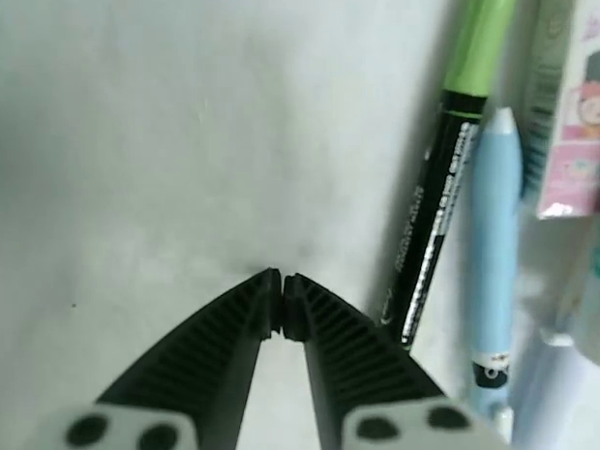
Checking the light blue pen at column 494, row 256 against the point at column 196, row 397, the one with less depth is the point at column 196, row 397.
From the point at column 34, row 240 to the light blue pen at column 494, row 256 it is 14.8 cm.
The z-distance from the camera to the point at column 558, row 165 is 12.4 cm.
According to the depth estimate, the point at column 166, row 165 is 13.4 cm from the camera.
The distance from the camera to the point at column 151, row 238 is 14.4 cm.
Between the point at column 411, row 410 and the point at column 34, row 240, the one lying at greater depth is the point at column 34, row 240.
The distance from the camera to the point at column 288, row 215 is 13.9 cm.
